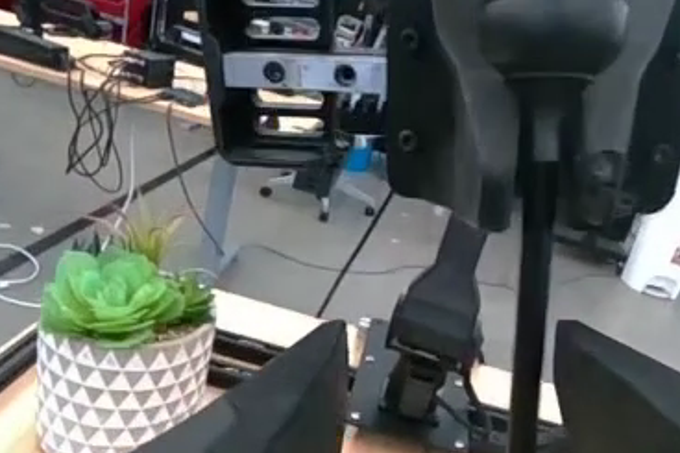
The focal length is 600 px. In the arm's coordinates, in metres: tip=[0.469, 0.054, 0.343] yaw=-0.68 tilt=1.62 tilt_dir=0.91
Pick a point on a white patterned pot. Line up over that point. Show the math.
White patterned pot: pixel (119, 392)
Where the gripper would land: (455, 352)
Gap right in the image: about -0.164 m
Gap up in the image: about 0.289 m, after correcting for the viewing angle (in raw pixels, the point is below the landing spot)
Image right, in the arm's axes = (cos(yaw), sin(yaw)) = (cos(-0.68), sin(-0.68)) = (0.778, -0.629)
Image up, in the arm's axes = (-sin(yaw), cos(yaw)) = (0.629, 0.778)
Move = gap right * image right + gap up * image up = -0.164 * (0.778, -0.629) + 0.289 * (0.629, 0.778) = (0.054, 0.328) m
Target = tip + move = (0.469, 0.054) + (0.054, 0.328) = (0.523, 0.382) m
Distance to move = sqrt(0.054^2 + 0.328^2) = 0.332 m
Lined up before moving (within 0.02 m)? 0.332 >= 0.02, so no
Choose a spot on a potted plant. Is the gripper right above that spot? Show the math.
Potted plant: pixel (126, 324)
Where the gripper would land: (455, 352)
Gap right in the image: about -0.166 m
Gap up in the image: about 0.290 m
Image right, in the arm's axes = (cos(yaw), sin(yaw)) = (cos(-0.68), sin(-0.68)) = (0.778, -0.629)
Image up, in the arm's axes = (-sin(yaw), cos(yaw)) = (0.629, 0.778)
Move = gap right * image right + gap up * image up = -0.166 * (0.778, -0.629) + 0.290 * (0.629, 0.778) = (0.053, 0.330) m
Target = tip + move = (0.469, 0.054) + (0.053, 0.330) = (0.522, 0.384) m
Distance to move = sqrt(0.053^2 + 0.330^2) = 0.334 m
Lined up (within 0.02 m)? 0.334 >= 0.02, so no
